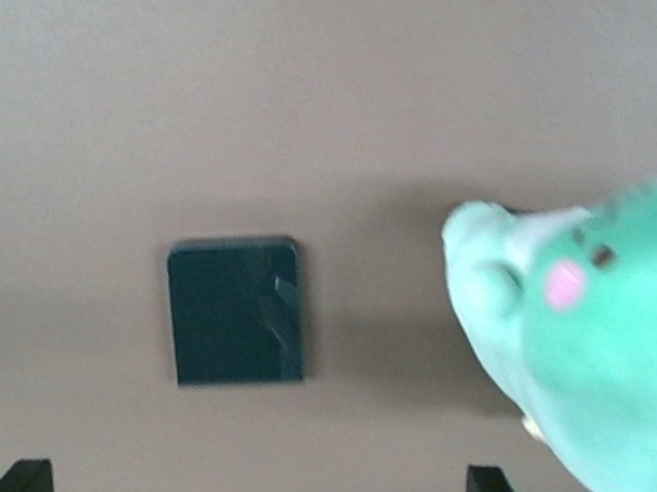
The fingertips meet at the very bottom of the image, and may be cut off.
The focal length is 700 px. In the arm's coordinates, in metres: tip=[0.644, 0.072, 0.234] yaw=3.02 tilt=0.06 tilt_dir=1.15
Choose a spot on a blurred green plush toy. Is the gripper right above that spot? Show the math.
Blurred green plush toy: at (652, 350)
Going straight down, the gripper lands at: (296, 262)
Gap right in the picture ~ 0.119 m
Gap up in the picture ~ 0.008 m, after correcting for the viewing angle (in raw pixels, the point is below the landing spot)
Picture right, in the arm's axes = (cos(yaw), sin(yaw)) = (cos(3.02), sin(3.02)) = (-0.993, 0.121)
Picture up, in the arm's axes = (-sin(yaw), cos(yaw)) = (-0.121, -0.993)
Move = gap right * picture right + gap up * picture up = 0.119 * (-0.993, 0.121) + 0.008 * (-0.121, -0.993) = (-0.119, 0.006) m
New position = tip + move = (0.644, 0.072) + (-0.119, 0.006) = (0.525, 0.078) m
Length of the move = sqrt((-0.119)**2 + 0.006**2) = 0.119 m
Lined up (within 0.02 m)? 0.119 >= 0.02, so no
